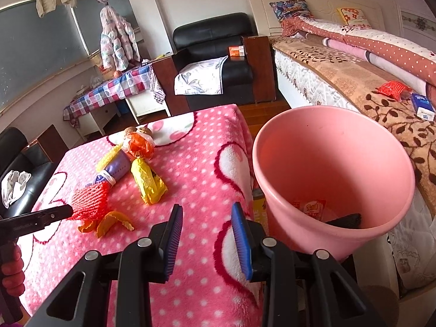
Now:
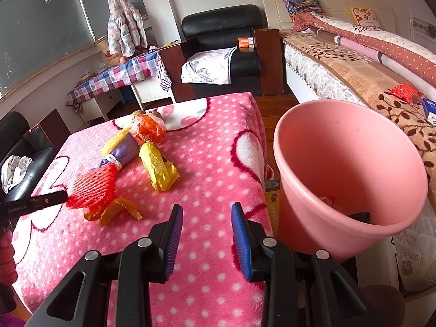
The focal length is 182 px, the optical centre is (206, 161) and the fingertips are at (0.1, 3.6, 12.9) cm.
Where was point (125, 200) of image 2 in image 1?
[118, 213]
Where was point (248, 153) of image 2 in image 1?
[230, 165]
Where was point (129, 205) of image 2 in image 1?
[122, 218]
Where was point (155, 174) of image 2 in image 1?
[144, 188]
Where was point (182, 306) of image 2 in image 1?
[169, 308]
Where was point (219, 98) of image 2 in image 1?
[206, 112]
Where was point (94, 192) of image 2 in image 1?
[90, 206]
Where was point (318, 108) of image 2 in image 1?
[301, 115]
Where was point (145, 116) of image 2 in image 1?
[134, 133]
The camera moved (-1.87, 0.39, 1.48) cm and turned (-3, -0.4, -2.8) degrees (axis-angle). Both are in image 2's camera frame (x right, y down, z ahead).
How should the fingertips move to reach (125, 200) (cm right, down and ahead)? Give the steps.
Match in image 1: (118, 213)
Lens distortion: too large to triangulate
Depth by eye ≈ 19.4 cm
Right of the camera ≈ -9.5 cm
Down from the camera ≈ 4.6 cm
From the fingertips = (right, down, depth) − fingertips = (-9.5, 4.6, 19.4) − (0.1, 3.6, 12.9) = (-9.6, 1.0, 6.5) cm
Would closing now pinch that exact spot? no
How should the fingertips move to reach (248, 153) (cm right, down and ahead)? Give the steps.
Match in image 1: (230, 165)
Lens distortion: small
Corrected for the turn = (230, 165) rotated by (3, 0.4, 2.8) degrees = (231, 157)
Disparity in x = 231 − 248 = -17 px
Pixels from centre = 231 − 206 = 25 px
Depth = (focal length × move right − pixels from centre × move ahead) ÷ disparity = (182 × (-1.87) − 25 × 1.48) ÷ (-17) = (-340.34 − 37) ÷ (-17) = -377.34 ÷ (-17) = 22.2 cm
Right of the camera = (x − centre x) × depth ÷ focal length = (248 − 206) × 22.2 ÷ 182 = 5.1 cm
Down from the camera = (y − centre y) × depth ÷ focal length = (153 − 161) × 22.2 ÷ 182 = -1.0 cm
From the fingertips = (right, down, depth) − fingertips = (5.1, -1.0, 22.2) − (0.1, 3.6, 12.9) = (5.0, -4.6, 9.3) cm
Would closing now pinch that exact spot? no
